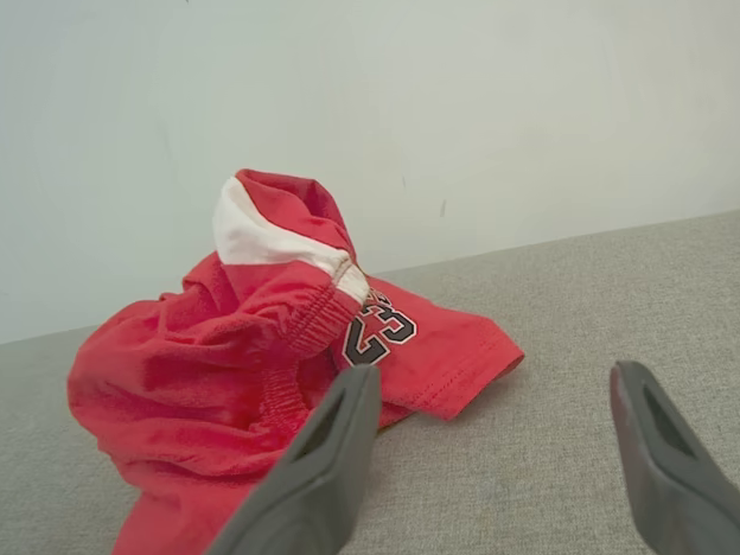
<question>What distance separates point x=626, y=56 from the camera? [mm] A rough figure will do. Write numbers in words.</question>
<answer>Five hundred thirty-two millimetres</answer>
<question>What distance separates the garment at x=229, y=394 from the camera? [mm] A rough figure will do. Write numbers in words.</question>
<answer>Two hundred thirty-seven millimetres</answer>
<question>What distance separates point x=292, y=480 from the camera? [mm] A rough figure will do. Write numbers in words.</question>
<answer>Eighty-two millimetres</answer>
<question>What distance separates point x=652, y=167 from the camera? [mm] A rough figure will do. Write numbers in words.</question>
<answer>Five hundred fifty-seven millimetres</answer>
<question>What distance separates point x=262, y=380 from the camera? [mm] A rough figure will do. Write numbers in words.</question>
<answer>Two hundred forty-two millimetres</answer>
